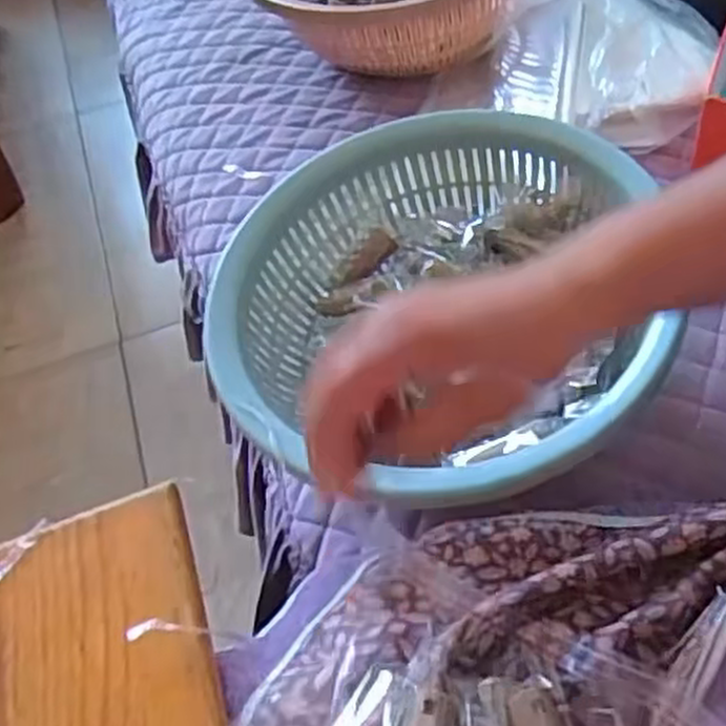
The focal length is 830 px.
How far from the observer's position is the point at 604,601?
1.342 ft

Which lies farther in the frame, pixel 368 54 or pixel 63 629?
pixel 368 54

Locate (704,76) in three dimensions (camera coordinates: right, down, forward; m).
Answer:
(0.303, -0.255, 0.677)

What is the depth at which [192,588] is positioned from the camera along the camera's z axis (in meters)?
0.442

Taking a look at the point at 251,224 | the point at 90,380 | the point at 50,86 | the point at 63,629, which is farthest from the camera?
the point at 50,86

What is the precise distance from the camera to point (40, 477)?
1165mm

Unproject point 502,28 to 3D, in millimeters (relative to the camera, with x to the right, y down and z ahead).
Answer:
(135, -319, 751)

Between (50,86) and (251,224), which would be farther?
(50,86)

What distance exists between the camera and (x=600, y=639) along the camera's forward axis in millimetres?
388

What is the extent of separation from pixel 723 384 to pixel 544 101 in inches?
14.51

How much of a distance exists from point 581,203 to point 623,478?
18.6cm

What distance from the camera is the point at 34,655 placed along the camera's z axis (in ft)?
1.410

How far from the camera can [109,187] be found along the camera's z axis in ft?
5.079

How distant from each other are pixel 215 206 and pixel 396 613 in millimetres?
443

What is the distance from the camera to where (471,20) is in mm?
717

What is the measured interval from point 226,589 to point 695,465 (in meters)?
0.646

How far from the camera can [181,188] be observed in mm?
800

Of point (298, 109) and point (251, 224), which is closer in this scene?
point (251, 224)

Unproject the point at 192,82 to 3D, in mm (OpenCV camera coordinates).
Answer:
(-167, -290, 859)

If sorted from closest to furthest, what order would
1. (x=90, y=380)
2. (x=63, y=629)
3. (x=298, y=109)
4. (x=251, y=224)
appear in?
(x=63, y=629)
(x=251, y=224)
(x=298, y=109)
(x=90, y=380)

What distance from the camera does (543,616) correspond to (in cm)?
40.4

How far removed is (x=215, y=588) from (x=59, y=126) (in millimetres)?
984
